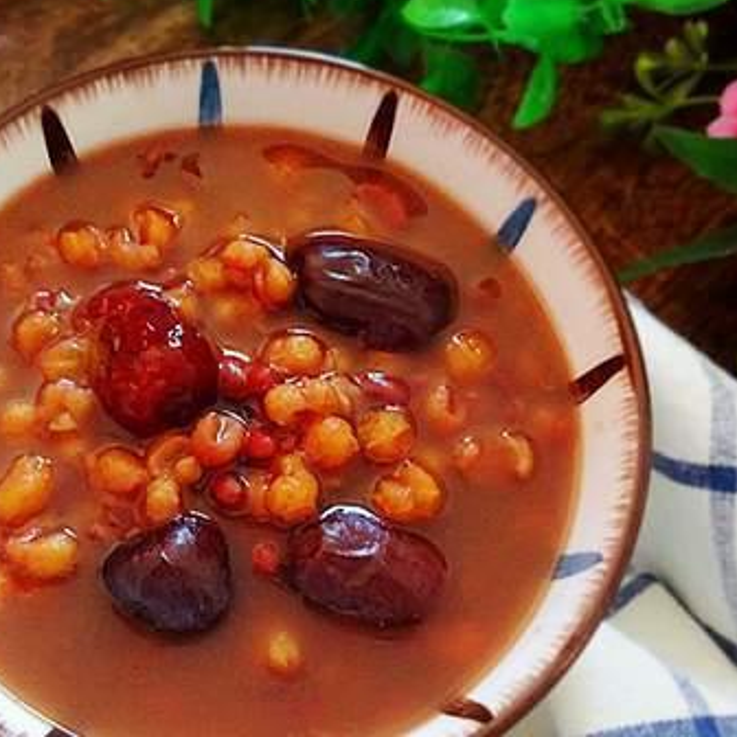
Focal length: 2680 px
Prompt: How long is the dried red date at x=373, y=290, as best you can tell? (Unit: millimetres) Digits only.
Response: 29

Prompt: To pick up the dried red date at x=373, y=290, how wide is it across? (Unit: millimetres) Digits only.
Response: 16

